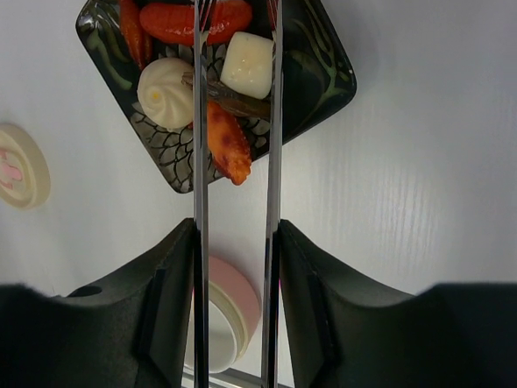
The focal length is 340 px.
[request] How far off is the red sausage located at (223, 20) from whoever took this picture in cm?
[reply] 24.5 cm.
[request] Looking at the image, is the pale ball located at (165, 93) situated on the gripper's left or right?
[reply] Left.
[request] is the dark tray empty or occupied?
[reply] Occupied
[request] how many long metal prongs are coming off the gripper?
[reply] Two
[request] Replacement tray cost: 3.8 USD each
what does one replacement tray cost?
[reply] A replacement tray costs 3.8 USD.
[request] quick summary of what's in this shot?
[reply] A gripper with long metal prongs is over a dark patterned tray of food-like items on a pale surface, with a pink and white round container and a cream round object nearby.
